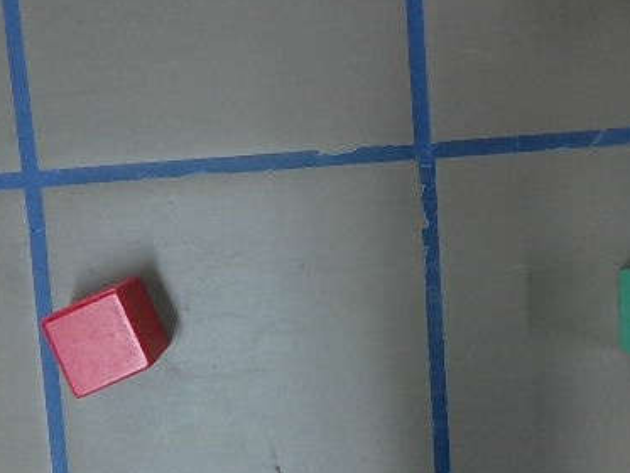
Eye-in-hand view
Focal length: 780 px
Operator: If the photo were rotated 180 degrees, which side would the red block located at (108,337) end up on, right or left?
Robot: right
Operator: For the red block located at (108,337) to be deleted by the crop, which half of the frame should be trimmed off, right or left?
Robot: left
